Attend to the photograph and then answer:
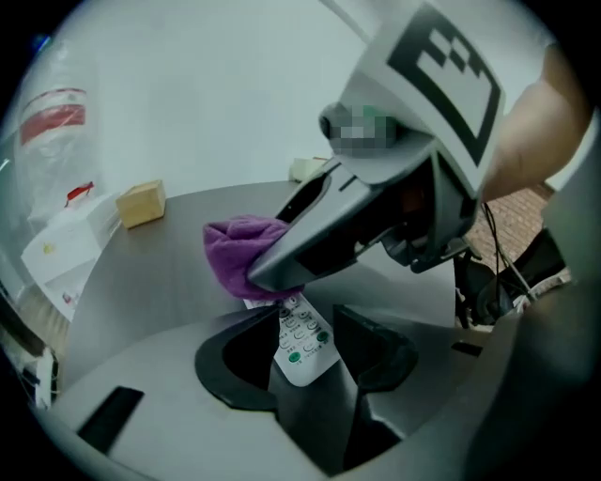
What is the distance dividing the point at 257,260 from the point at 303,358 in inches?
3.16

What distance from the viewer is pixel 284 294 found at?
123 millimetres

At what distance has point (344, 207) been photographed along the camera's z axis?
68 millimetres

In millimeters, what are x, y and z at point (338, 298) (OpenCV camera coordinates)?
(40, 68, 151)

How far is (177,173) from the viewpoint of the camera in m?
0.417

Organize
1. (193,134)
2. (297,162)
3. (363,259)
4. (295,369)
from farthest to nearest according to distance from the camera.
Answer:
(297,162)
(193,134)
(363,259)
(295,369)

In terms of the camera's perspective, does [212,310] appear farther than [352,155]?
Yes

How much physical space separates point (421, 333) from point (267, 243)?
0.184 m

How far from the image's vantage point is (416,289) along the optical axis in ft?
0.532

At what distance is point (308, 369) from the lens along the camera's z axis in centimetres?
7.6

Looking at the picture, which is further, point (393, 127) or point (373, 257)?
point (373, 257)

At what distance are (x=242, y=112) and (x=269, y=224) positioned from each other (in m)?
0.664

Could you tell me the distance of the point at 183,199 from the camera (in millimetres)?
415

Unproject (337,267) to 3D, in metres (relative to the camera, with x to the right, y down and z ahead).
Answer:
(0.023, 0.019, 0.090)

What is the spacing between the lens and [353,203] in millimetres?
65

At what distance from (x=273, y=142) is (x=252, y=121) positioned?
0.473ft

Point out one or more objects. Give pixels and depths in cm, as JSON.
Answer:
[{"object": "cloth", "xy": [235, 249], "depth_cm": 10.6}, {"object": "white remote control", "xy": [303, 345], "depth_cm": 9.0}]

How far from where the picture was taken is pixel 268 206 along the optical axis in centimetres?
38.5
